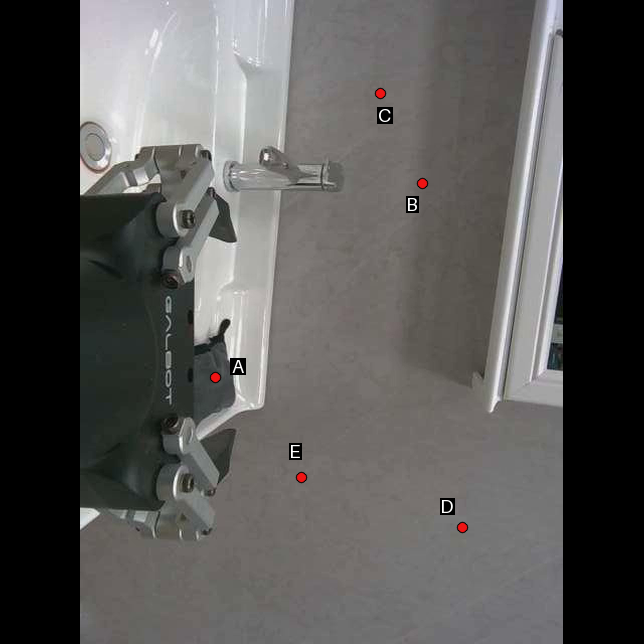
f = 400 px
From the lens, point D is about 25 in away.
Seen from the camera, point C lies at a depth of 25 in.
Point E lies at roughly 27 in from the camera.
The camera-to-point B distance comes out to 25 in.
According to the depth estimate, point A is 22 in from the camera.
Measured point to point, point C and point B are 7 in apart.
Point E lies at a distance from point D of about 11 in.
